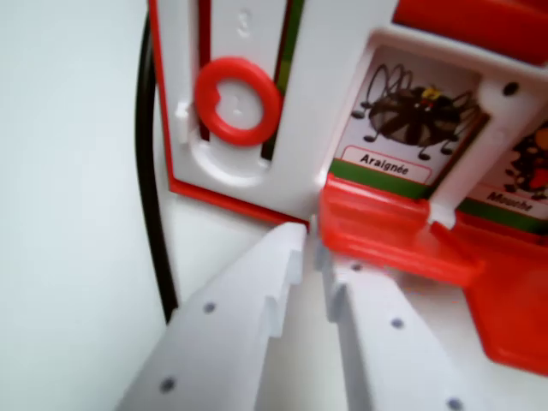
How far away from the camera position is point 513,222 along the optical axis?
0.07 m

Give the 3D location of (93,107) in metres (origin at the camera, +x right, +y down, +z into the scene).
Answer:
(-0.060, -0.029, 0.097)

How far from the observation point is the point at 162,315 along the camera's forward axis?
9.3cm

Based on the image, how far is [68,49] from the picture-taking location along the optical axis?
0.325 feet

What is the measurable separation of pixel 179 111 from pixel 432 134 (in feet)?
0.18

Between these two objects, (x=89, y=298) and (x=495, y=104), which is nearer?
(x=495, y=104)

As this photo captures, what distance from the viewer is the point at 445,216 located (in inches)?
2.75

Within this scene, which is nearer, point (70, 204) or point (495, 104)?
point (495, 104)

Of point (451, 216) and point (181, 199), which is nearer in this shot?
point (451, 216)

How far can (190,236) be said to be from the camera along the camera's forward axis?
0.310 ft

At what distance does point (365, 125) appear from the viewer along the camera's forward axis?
0.07 m

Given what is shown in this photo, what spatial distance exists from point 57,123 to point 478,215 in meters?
0.13

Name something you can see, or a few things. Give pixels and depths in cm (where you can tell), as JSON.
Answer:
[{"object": "card", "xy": [409, 120], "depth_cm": 6.5}, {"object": "white game board", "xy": [312, 111], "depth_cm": 6.0}, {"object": "red ring slider", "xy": [237, 100]}, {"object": "black cable", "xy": [152, 188]}]

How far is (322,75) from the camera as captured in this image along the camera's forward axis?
5.5cm

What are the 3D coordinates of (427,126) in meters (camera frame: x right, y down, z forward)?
(0.033, -0.015, 0.064)

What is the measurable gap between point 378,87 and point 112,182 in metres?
0.08

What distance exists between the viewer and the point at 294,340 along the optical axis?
3.58 inches

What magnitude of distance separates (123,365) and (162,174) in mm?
61
